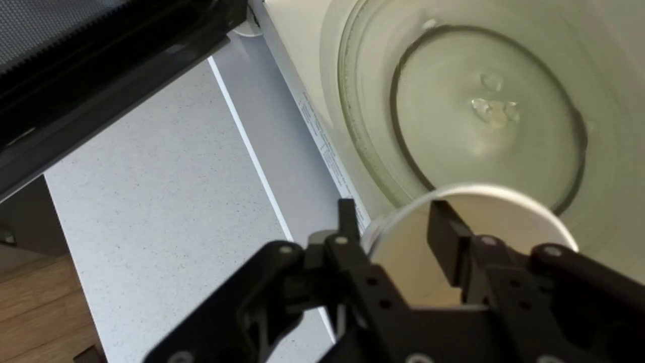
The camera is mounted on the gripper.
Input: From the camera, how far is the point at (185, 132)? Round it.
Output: 83 centimeters from the camera.
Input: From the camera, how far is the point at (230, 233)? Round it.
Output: 79 centimeters from the camera.
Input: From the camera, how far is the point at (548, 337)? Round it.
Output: 8 centimeters from the camera.
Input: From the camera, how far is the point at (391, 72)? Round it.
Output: 29 centimeters from the camera.
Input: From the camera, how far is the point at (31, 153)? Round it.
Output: 24 centimeters from the camera.
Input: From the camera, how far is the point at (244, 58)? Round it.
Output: 32 centimeters from the camera.
